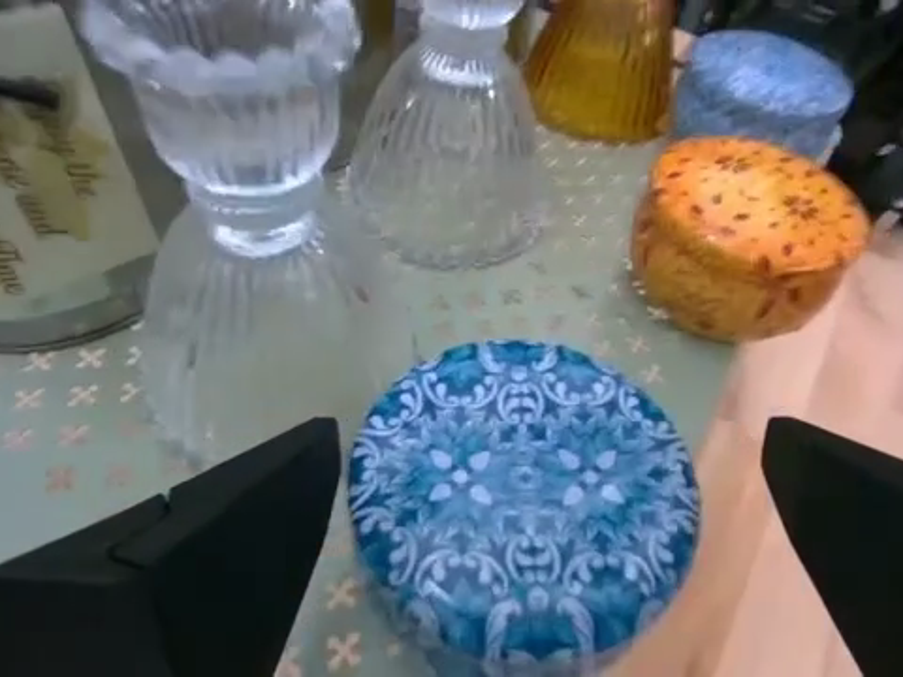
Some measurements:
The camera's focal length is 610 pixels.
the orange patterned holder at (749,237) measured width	0.059 m
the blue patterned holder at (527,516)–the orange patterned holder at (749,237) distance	0.102 m
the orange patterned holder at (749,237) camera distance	0.165 m
